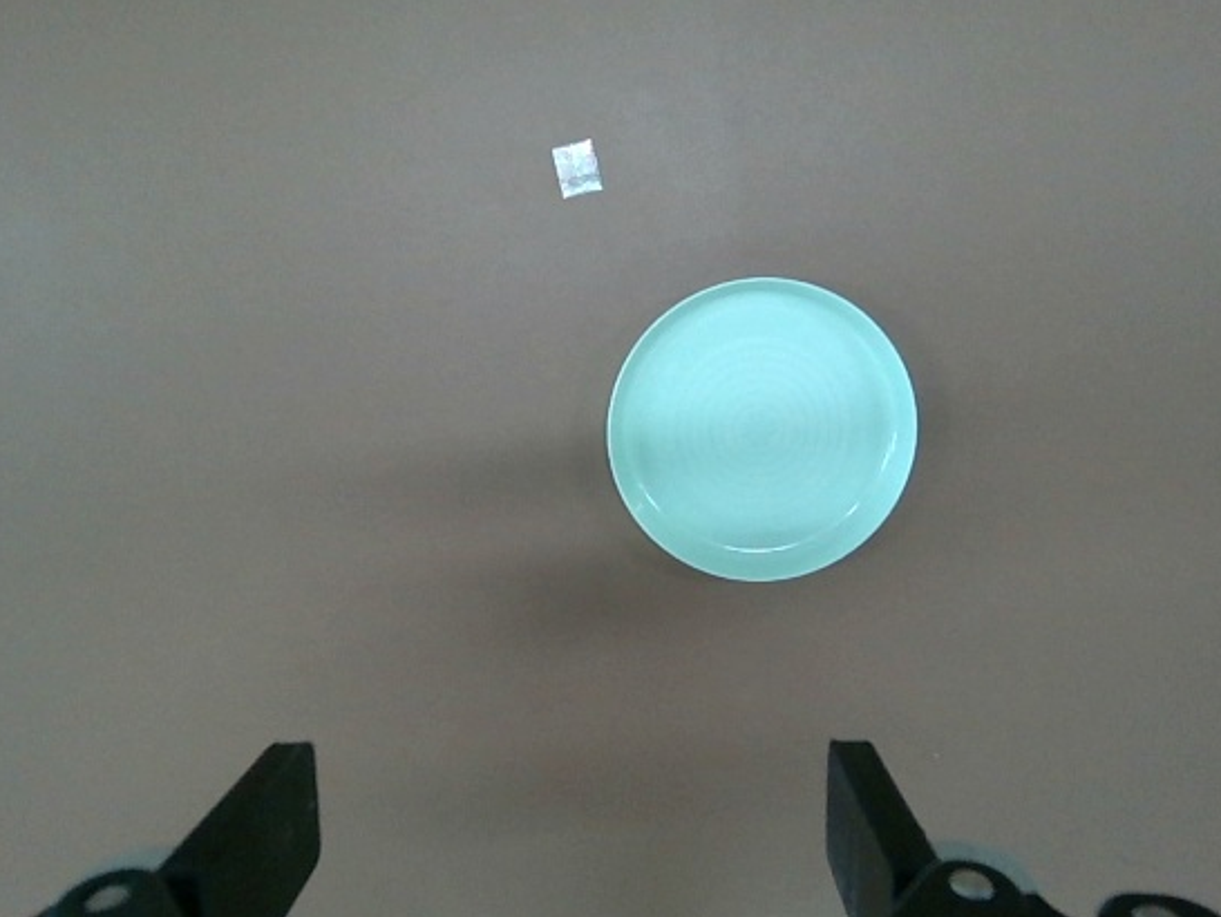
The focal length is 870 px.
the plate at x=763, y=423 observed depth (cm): 52.9
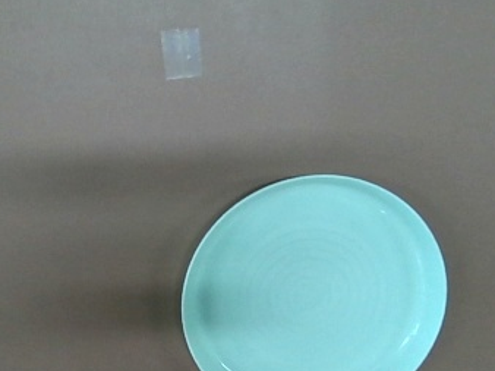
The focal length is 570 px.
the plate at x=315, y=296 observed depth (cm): 40.7
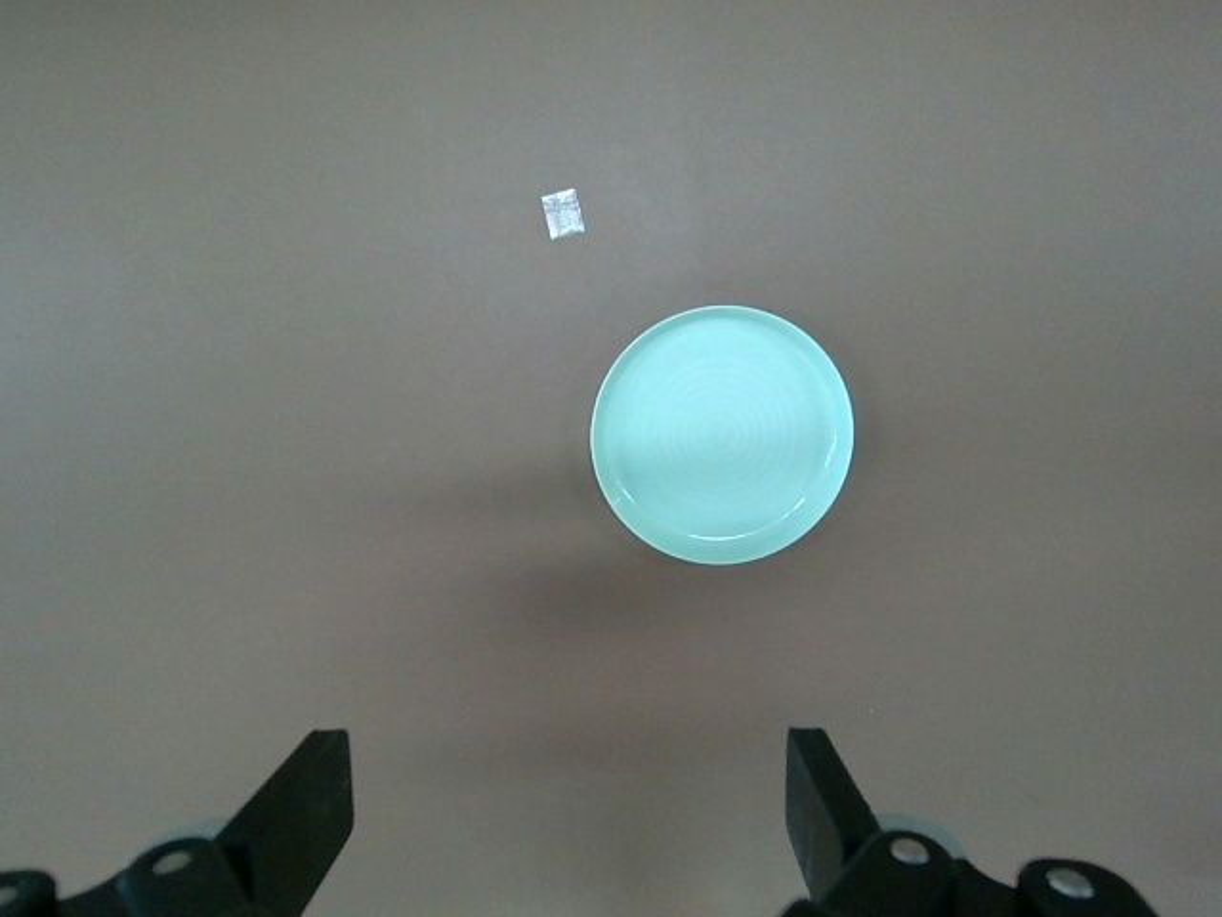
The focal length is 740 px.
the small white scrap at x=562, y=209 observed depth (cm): 50.4
